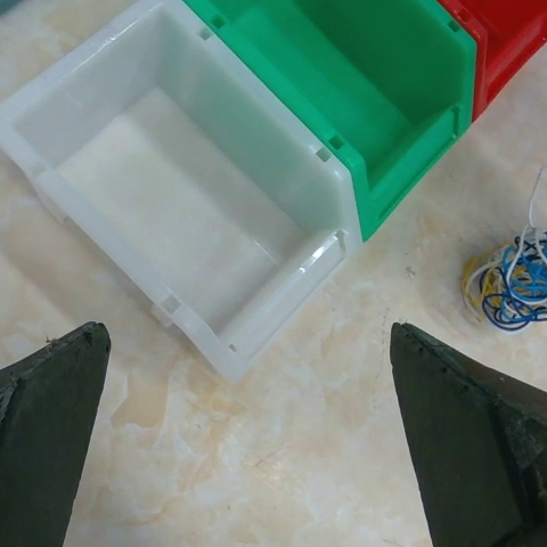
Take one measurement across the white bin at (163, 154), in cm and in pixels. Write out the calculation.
Actual size ≈ 17.9 cm
Opposite edges: (67, 56), (306, 299)
Size in the image = √((306 − 67)² + (299 − 56)²) = 341 px
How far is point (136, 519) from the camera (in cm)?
28.4
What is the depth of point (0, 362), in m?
0.282
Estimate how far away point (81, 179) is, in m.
0.306
